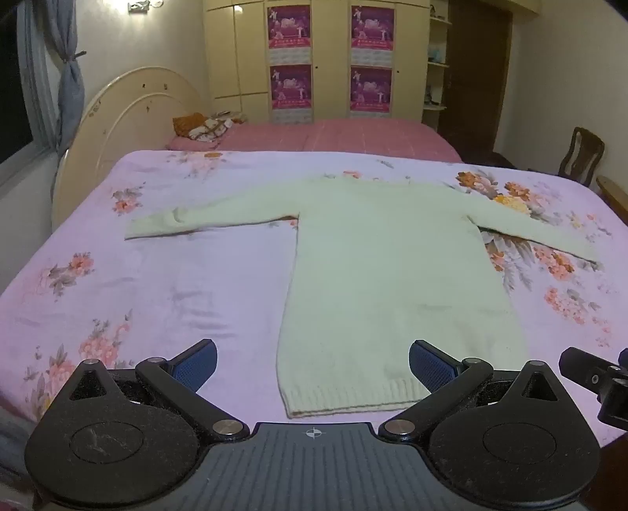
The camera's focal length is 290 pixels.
Question: Work out how far pixel [335, 245] is from the camera's viewpoint. Tell me briefly.
Answer: 52 centimeters.

Question: How much farther away does pixel [291, 45] sit than pixel [140, 90]? Answer in a sentence.
Answer: It's 81 centimeters deeper.

Question: Which one is more distant from the lens: pixel [322, 24] or pixel [383, 220]? Answer in a sentence.
Answer: The farther one is pixel [322, 24].

Question: Range to pixel [455, 118]? Answer in a sentence.
Answer: I'd say 287 centimeters.

